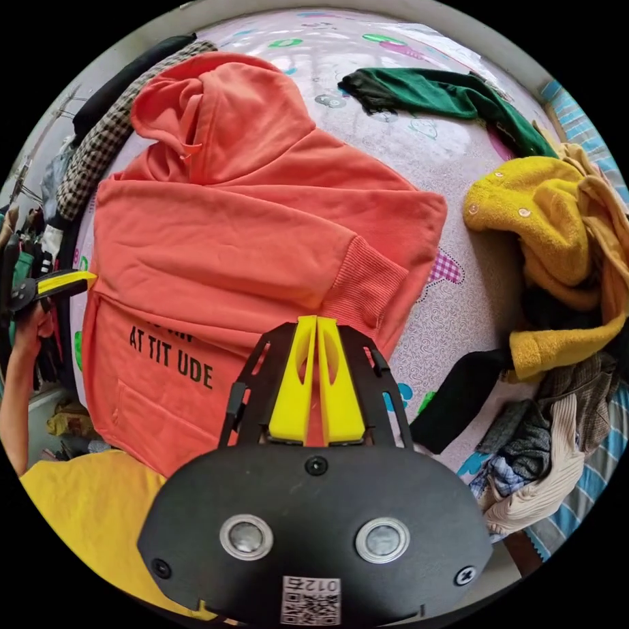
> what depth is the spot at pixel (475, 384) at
18.7cm.
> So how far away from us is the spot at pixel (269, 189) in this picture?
17.1cm.
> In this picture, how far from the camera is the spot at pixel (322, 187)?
17.4cm.
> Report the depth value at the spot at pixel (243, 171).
17.0cm.
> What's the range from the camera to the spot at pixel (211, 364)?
20.0cm.
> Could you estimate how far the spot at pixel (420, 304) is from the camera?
19.4cm.
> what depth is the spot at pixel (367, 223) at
16.8cm.
